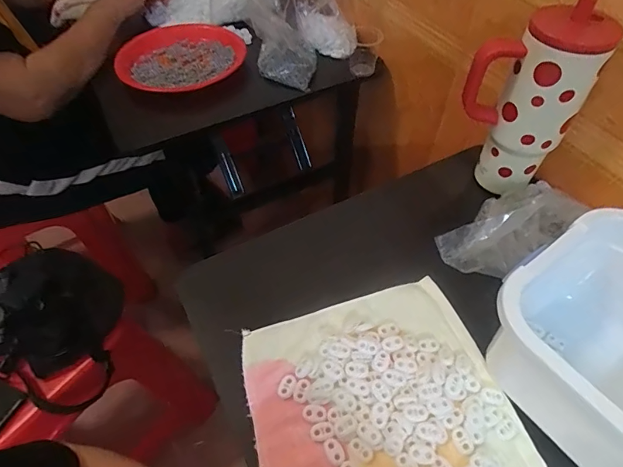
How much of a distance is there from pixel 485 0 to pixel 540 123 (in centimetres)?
22.8

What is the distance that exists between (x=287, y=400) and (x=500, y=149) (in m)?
0.394

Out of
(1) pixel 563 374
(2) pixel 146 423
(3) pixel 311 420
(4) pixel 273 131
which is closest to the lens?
(1) pixel 563 374

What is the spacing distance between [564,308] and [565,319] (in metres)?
0.013

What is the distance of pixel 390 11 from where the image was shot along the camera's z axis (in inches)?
35.81

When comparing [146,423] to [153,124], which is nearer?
[153,124]

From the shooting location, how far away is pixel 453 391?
384mm

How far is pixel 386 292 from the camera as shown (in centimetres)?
46.4

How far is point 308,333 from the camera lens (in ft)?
1.417

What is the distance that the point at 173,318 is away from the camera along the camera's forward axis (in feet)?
4.620

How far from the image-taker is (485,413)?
14.84 inches

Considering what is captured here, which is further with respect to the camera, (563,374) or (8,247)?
(8,247)

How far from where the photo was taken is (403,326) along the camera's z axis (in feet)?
1.460

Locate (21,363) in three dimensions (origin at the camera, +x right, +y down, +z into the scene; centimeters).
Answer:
(-49.2, 22.1, 69.3)

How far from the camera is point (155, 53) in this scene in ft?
2.673

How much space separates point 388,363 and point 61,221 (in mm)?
940

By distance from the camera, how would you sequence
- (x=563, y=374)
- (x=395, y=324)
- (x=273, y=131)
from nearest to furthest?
(x=563, y=374) < (x=395, y=324) < (x=273, y=131)

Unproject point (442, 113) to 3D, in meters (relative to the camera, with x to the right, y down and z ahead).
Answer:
(0.227, -0.207, 0.707)

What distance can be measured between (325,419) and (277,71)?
60.2cm

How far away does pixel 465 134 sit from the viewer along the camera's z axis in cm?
75.2

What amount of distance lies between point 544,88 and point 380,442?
0.390 meters

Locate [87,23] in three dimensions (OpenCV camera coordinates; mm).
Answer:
(-450, -422, 820)

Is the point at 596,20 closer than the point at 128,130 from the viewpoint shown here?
Yes
